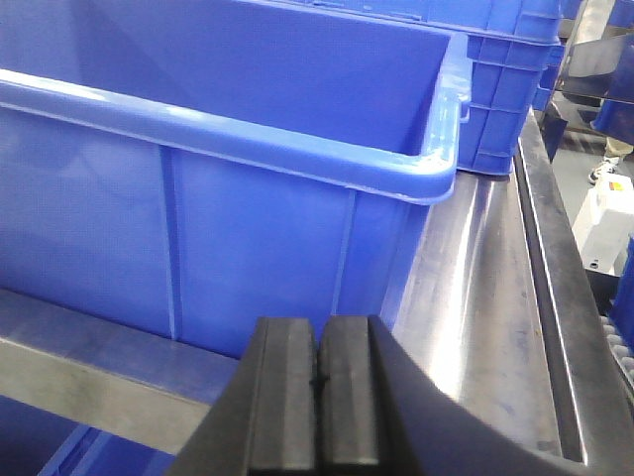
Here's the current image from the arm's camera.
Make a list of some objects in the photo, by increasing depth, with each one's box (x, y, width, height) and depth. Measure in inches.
- blue plastic bin: [0, 0, 471, 356]; 9.9 in
- blue plastic bin: [280, 0, 281, 175]; 21.0 in
- blue plastic bin: [609, 238, 25, 113]; 36.8 in

